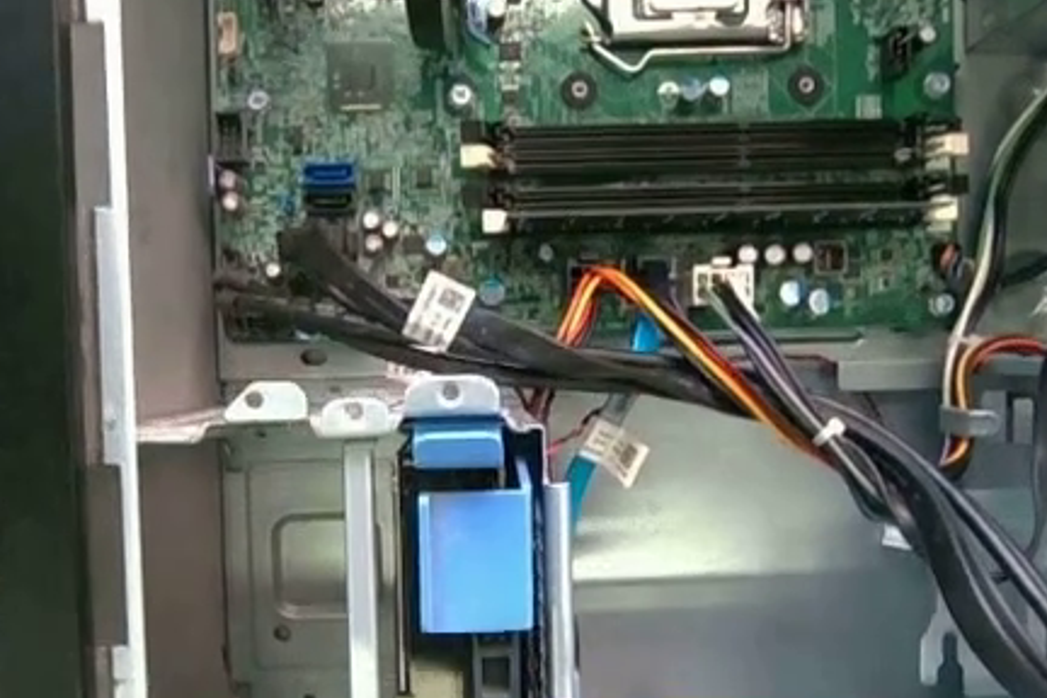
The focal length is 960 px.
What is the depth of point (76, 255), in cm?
16.2
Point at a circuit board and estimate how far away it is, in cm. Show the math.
Position in the image: (323, 76)
Endpoints: (214, 66), (953, 66)
Span in pixels = 953 − 214 = 739 px
Actual span ≈ 24.5 cm
Depth = focal length × actual span / span in pixels = 960 × 24.5 / 739 = 31.8 cm
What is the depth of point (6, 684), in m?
0.161
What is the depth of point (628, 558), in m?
0.338
